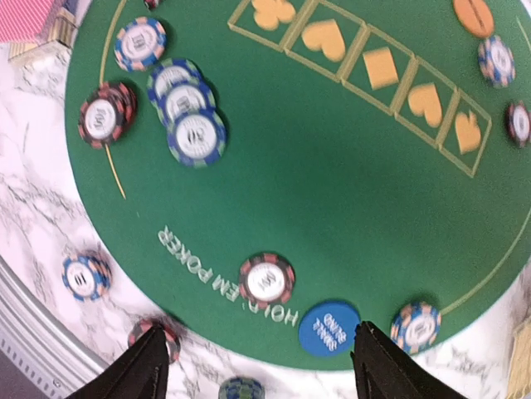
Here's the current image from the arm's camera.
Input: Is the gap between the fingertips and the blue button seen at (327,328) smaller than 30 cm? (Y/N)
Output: Y
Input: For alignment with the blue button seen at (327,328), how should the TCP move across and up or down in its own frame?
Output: right by 5.1 cm, then down by 8.7 cm
